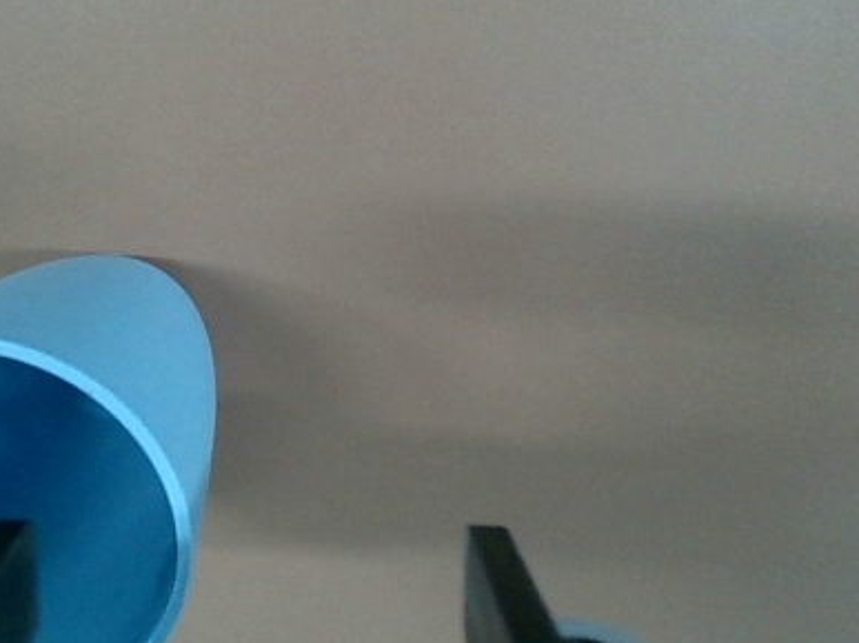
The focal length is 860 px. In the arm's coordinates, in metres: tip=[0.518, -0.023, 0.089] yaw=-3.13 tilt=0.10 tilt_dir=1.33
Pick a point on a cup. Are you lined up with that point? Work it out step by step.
Cup: at (49, 397)
Where the gripper would land: (282, 379)
Gap right in the picture: about -0.070 m
Gap up in the picture: about -0.005 m
Picture right, in the arm's axes = (cos(yaw), sin(yaw)) = (cos(-3.13), sin(-3.13)) = (-1.000, -0.012)
Picture up, in the arm's axes = (-sin(yaw), cos(yaw)) = (0.012, -1.000)
Move = gap right * picture right + gap up * picture up = -0.070 * (-1.000, -0.012) + (-0.005) * (0.012, -1.000) = (0.070, 0.006) m
Target = tip + move = (0.518, -0.023) + (0.070, 0.006) = (0.588, -0.017) m
Length of the move = sqrt(0.070^2 + 0.006^2) = 0.070 m
Lined up (within 0.02 m)? 0.070 >= 0.02, so no
